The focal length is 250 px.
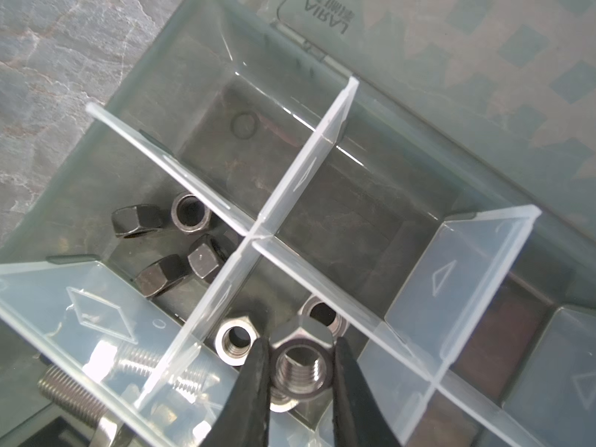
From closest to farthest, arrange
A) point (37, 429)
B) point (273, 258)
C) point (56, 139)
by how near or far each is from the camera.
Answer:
point (273, 258)
point (37, 429)
point (56, 139)

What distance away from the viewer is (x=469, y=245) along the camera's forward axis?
0.102 meters

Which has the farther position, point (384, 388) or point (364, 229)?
point (364, 229)

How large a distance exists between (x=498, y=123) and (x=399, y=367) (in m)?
0.137

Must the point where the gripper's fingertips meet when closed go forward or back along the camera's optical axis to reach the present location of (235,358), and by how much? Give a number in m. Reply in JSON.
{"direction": "forward", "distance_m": 0.034}

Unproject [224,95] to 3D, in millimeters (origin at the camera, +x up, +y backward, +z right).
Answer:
(69, -142, -42)

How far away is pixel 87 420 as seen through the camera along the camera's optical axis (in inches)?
4.68

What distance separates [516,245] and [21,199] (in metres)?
0.241

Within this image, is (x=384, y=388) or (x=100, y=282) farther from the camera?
(x=100, y=282)

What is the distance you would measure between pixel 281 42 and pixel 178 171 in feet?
0.207

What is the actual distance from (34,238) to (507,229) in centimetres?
17.6

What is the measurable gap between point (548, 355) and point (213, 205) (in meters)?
0.170

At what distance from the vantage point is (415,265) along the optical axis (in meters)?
0.135

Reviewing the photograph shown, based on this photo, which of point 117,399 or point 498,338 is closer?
point 117,399

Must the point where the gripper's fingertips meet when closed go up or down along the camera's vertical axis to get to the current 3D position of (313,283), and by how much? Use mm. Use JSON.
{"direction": "up", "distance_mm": 27}

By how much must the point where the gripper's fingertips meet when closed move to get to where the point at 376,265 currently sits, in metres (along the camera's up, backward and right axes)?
(0.026, -0.040, 0.042)

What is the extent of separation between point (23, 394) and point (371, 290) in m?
0.179

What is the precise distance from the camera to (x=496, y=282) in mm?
80

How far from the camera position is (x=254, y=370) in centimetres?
7.3

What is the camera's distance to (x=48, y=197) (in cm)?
9.5

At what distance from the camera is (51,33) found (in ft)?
0.496

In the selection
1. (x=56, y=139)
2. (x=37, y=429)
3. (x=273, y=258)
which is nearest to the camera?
(x=273, y=258)

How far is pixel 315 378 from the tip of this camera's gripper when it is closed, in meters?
0.015

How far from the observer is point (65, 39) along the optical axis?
151mm

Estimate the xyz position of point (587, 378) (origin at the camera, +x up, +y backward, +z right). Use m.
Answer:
(-0.061, -0.106, 0.122)

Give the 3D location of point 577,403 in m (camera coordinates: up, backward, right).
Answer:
(-0.070, -0.104, 0.116)

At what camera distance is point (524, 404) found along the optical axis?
12.2cm
